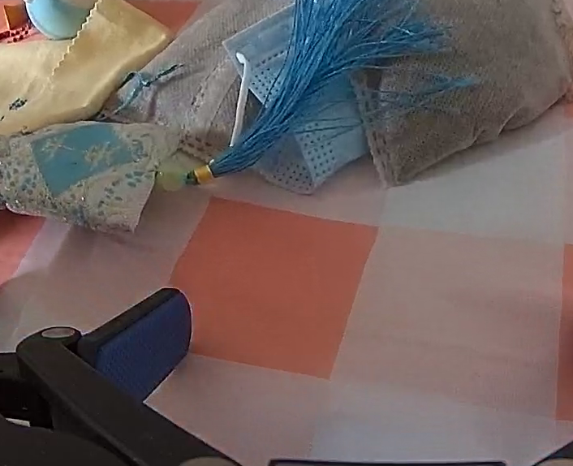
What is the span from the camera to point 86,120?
0.655 feet

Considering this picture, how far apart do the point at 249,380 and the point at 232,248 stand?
0.045 metres

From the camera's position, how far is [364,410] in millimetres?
143

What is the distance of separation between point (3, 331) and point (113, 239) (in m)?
0.047

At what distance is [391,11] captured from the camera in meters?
0.185

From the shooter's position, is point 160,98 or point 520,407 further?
point 160,98

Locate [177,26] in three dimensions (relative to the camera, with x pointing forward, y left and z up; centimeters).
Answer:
(26.6, 5.3, 9.3)

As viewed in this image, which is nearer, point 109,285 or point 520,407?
point 520,407

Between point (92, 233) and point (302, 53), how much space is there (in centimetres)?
9.0

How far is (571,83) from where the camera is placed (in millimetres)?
199

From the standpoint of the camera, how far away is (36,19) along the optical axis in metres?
0.248

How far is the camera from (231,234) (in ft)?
0.609

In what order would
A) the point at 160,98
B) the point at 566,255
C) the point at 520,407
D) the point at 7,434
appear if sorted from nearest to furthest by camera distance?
the point at 7,434 < the point at 520,407 < the point at 566,255 < the point at 160,98

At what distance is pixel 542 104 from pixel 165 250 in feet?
0.443

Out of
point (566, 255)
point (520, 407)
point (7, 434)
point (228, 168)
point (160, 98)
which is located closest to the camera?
point (7, 434)

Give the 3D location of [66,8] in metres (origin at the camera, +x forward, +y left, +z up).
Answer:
(0.240, 0.099, 0.094)

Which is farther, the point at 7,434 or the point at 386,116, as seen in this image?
the point at 386,116

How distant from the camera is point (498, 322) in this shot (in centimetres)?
15.3

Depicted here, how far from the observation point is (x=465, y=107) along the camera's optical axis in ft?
0.610

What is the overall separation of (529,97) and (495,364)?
9.5 centimetres

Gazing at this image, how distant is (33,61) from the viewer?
10.12 inches

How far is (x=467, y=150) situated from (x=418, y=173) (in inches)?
0.76

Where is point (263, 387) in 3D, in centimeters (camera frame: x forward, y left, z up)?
(15.1, 0.7, -3.9)
